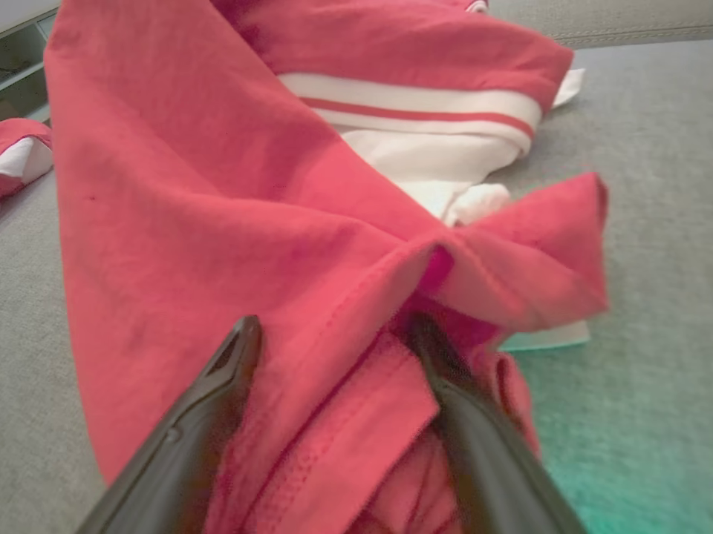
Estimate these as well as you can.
How much distance separates the camera from the surface at (504, 36)? (Unit: centimeters)

14.1 cm

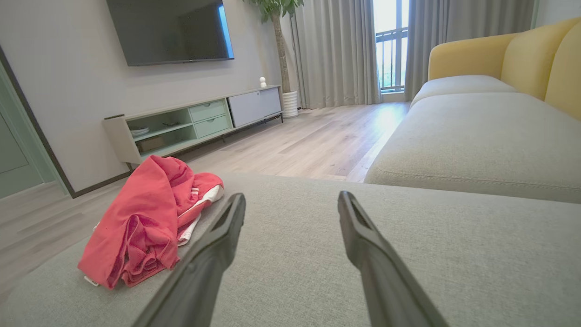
How much distance separates the camera from the surface at (105, 34)? (Unit: centimeters)

183.5 cm

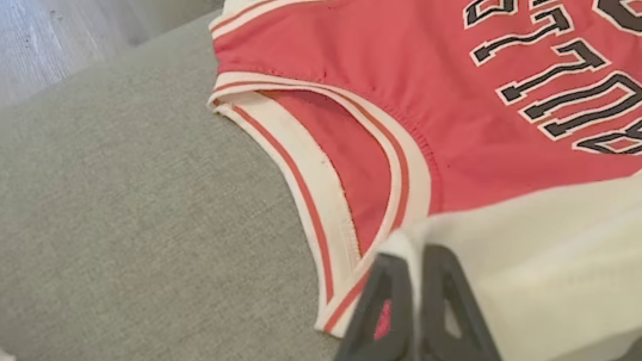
How much distance separates the camera from the surface at (24, 193)? (Unit: centimeters)

32.4 cm

